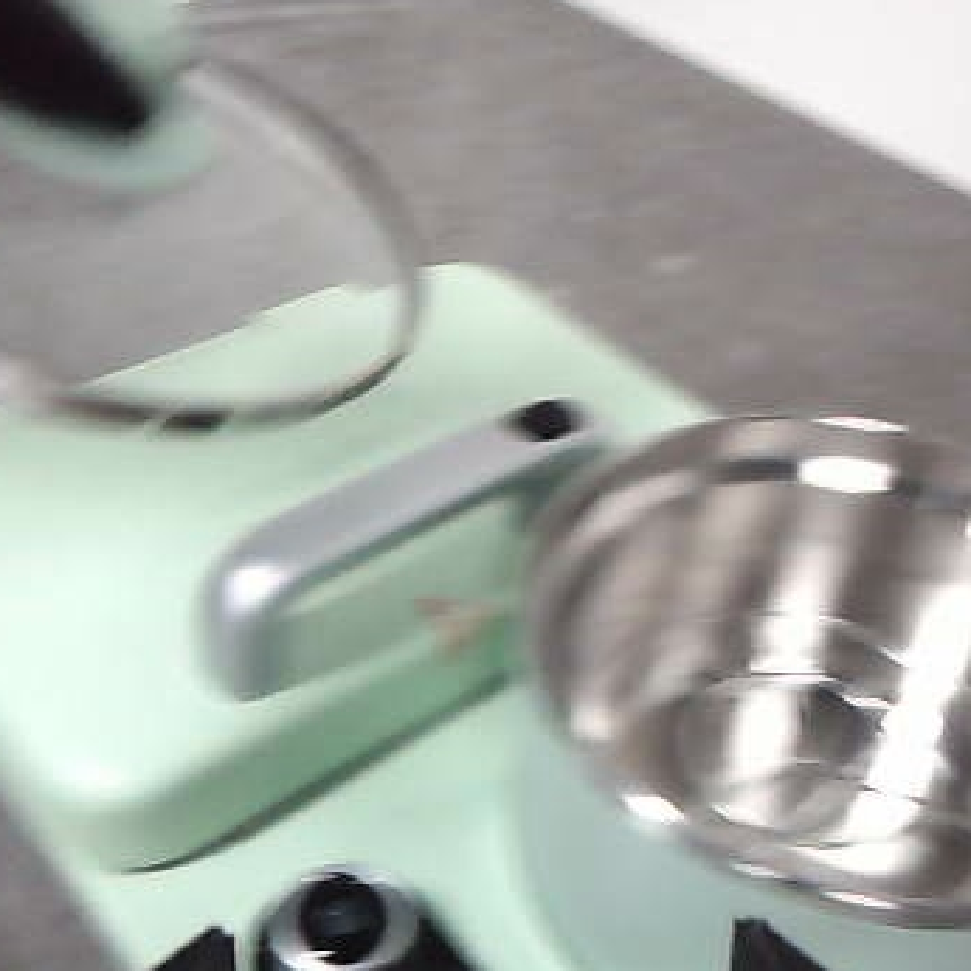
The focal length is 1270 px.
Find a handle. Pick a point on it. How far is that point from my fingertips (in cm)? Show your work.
Where the fingertips would meet: pixel (491, 967), depth ≈ 12.3 cm
Handle: pixel (530, 448), depth ≈ 35.9 cm
Ahead = object depth − fingertip depth = 35.9 − 12.3 = 23.6 cm
Right of the fingertips ≈ 1.3 cm
Down from the fingertips ≈ -9.0 cm
Straight-line distance = √(ahead² + right² + down²) = √(23.6² + 1.3² + (-9.0)²) = 25.3 cm
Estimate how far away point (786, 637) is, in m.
0.343
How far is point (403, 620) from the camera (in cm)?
36.0
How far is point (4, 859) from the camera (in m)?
0.409
